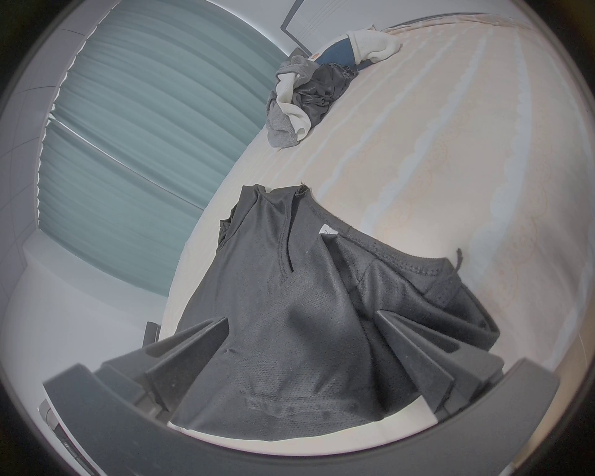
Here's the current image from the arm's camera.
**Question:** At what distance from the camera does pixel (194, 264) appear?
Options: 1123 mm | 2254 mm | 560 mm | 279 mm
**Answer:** 560 mm

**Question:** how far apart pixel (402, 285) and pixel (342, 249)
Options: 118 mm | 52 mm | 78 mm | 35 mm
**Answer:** 52 mm

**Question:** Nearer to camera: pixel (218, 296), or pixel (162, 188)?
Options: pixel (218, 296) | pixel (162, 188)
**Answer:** pixel (218, 296)

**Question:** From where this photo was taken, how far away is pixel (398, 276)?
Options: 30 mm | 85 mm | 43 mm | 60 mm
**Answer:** 85 mm

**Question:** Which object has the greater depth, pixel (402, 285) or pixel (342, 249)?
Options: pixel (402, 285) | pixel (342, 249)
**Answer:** pixel (342, 249)

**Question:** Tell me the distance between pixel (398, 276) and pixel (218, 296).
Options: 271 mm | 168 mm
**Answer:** 271 mm

